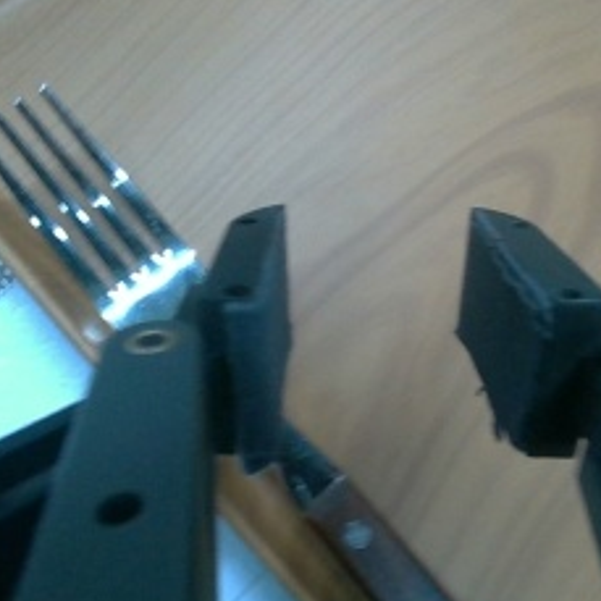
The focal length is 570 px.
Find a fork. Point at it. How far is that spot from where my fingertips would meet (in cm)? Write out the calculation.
Where the fingertips would meet: pixel (363, 285), depth ≈ 10.8 cm
Fork: pixel (156, 269), depth ≈ 13.1 cm
Ahead = object depth - fingertip depth = 13.1 - 10.8 = 2.3 cm
Right of the fingertips ≈ -4.7 cm
Down from the fingertips ≈ -0.5 cm
Total distance = sqrt(ahead^2 + right^2 + down^2) = sqrt(2.3^2 + (-4.7)^2 + (-0.5)^2) = 5.3 cm
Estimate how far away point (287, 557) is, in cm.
12.5
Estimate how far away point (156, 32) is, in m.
0.140
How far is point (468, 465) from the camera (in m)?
0.139
